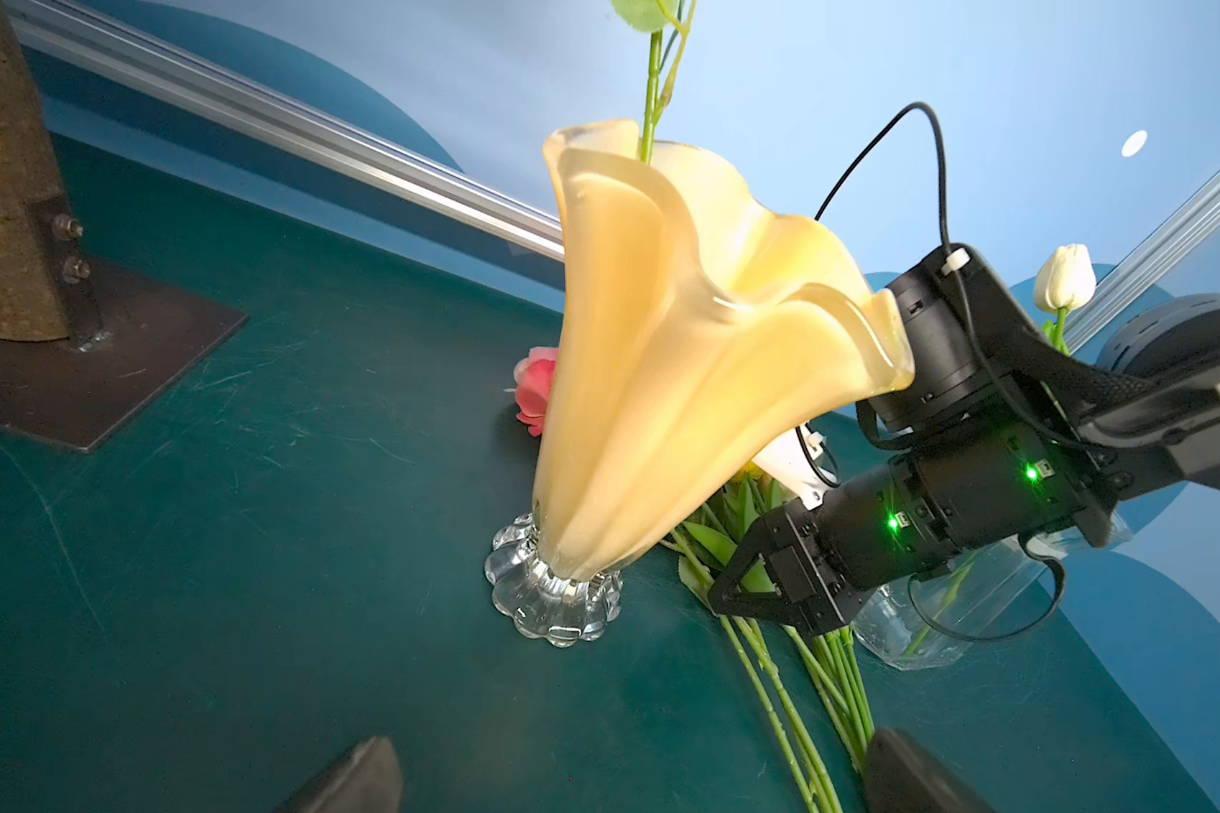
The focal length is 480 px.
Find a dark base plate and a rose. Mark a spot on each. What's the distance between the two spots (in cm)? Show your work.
Dark base plate: pixel (60, 393), depth ~ 24.1 cm
Rose: pixel (534, 372), depth ~ 34.8 cm
Gap in the image plane ~ 21.6 cm
Depth gap = 34.8 - 24.1 = 10.7 cm
Straight-line distance = sqrt(gap in the image plane**2 + depth gap**2) = sqrt(21.6**2 + 10.7**2) = 24.1 cm
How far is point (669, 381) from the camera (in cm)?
16.3
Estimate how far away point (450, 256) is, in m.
0.47
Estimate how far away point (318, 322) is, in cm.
34.8
